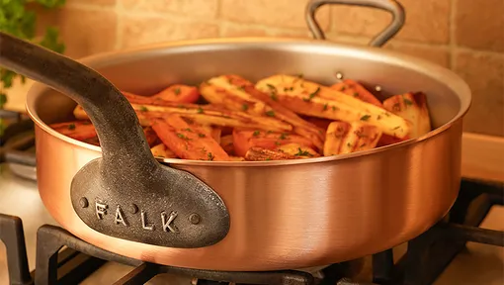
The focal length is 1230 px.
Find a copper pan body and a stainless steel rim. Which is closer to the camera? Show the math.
Copper pan body: pixel (279, 190), depth ≈ 69.0 cm
Stainless steel rim: pixel (279, 46), depth ≈ 91.8 cm
Comparison: 69.0 < 91.8
Closer to the camera: copper pan body
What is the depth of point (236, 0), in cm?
100.4
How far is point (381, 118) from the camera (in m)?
0.83
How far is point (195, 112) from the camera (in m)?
0.83
